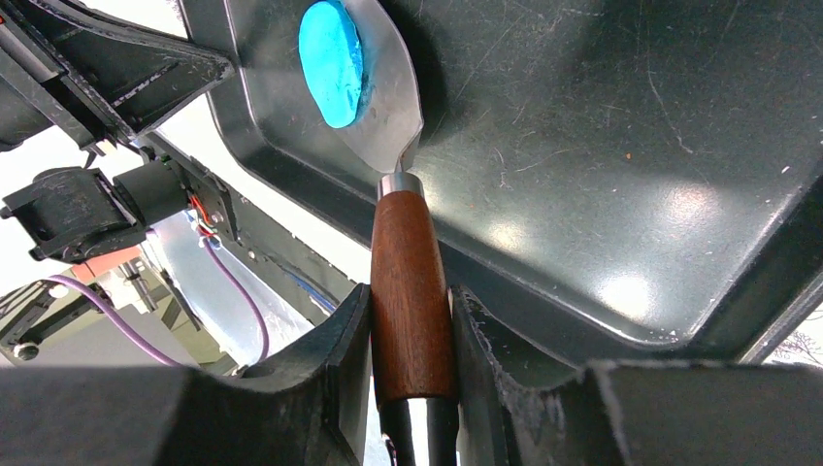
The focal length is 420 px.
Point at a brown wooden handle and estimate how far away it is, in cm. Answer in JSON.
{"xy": [412, 345], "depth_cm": 11.3}
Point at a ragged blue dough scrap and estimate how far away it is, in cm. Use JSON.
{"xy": [330, 50], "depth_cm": 21.3}
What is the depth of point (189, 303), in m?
0.918
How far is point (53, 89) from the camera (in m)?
0.231
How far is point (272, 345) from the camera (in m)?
0.610
